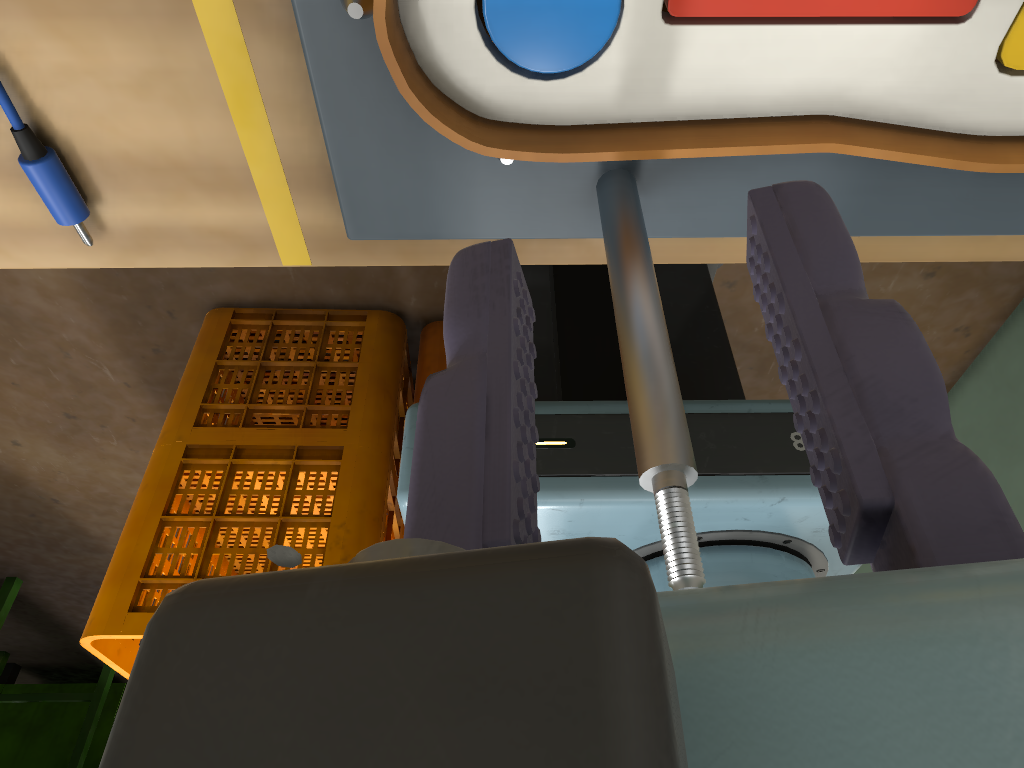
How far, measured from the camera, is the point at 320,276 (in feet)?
4.414

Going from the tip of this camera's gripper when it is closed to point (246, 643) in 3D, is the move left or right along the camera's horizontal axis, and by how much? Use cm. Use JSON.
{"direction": "left", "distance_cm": 1.8}

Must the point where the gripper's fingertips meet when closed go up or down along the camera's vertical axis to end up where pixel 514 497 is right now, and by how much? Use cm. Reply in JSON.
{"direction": "down", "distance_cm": 3.3}

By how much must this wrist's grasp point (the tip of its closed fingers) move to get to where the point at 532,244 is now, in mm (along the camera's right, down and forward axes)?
(6, -37, 159)

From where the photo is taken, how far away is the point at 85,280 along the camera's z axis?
4.422ft

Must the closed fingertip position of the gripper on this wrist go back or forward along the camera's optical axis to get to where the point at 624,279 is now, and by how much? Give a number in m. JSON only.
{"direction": "forward", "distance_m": 0.082}

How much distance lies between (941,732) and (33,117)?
0.291 metres

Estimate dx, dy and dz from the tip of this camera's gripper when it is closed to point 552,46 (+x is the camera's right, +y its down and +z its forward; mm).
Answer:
(8, -71, 65)

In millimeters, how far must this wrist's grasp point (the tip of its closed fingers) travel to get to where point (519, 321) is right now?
18

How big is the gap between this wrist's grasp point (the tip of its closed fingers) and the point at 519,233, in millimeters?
142

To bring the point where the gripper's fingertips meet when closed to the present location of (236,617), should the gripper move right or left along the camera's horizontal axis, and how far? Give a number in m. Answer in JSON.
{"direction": "left", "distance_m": 0.019}

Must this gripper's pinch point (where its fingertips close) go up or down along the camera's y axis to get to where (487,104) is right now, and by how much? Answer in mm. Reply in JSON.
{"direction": "up", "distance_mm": 61}

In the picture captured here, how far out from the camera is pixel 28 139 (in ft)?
0.752

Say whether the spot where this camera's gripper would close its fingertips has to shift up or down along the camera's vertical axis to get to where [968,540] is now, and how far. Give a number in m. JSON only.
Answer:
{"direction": "down", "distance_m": 0.034}

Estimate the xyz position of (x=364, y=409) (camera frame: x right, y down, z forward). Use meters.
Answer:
(-0.270, 0.047, 1.241)

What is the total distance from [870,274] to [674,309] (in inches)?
26.30

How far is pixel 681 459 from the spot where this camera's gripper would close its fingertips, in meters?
0.067

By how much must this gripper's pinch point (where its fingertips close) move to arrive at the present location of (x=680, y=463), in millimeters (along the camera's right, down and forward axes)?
(37, 38, 41)

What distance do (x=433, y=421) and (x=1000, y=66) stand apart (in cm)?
20.4

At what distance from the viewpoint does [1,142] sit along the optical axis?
0.783 ft
